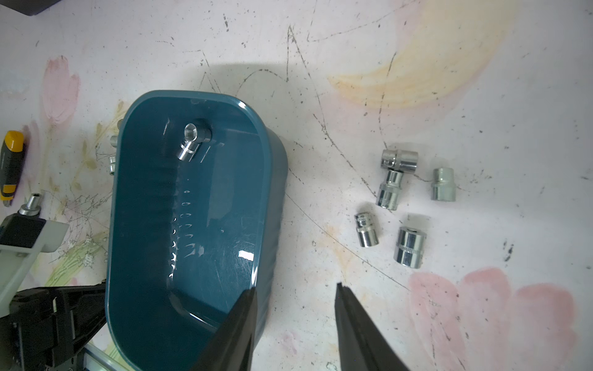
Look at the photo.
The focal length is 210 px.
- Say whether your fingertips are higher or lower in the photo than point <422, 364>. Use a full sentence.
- The fingertips are higher in the photo.
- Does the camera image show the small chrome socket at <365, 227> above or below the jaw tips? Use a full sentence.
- The small chrome socket at <365, 227> appears above the jaw tips in the camera image.
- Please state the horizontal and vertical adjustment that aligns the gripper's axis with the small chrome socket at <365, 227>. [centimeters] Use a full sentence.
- Move the gripper 5.9 cm to the right and 2.2 cm down.
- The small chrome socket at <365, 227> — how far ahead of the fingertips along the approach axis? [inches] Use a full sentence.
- The small chrome socket at <365, 227> lies ahead of the gripper tips, along the gripper axis, by 3.1 in.
